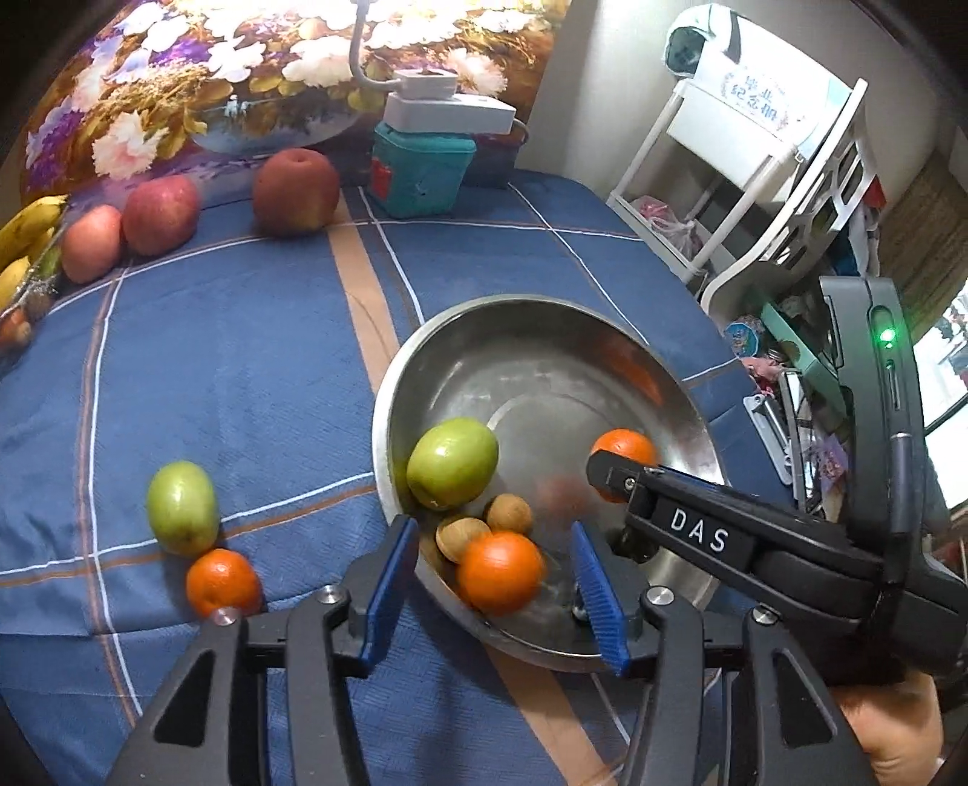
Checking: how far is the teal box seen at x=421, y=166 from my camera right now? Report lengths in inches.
About 10.1in.
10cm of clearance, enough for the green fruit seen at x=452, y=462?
yes
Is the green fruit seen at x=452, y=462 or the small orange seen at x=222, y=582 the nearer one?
The small orange, I think.
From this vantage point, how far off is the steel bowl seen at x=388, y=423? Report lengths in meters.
The camera is 0.165m from the steel bowl seen at x=388, y=423.
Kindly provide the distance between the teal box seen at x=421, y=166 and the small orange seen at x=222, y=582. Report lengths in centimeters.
It's about 32.2cm.
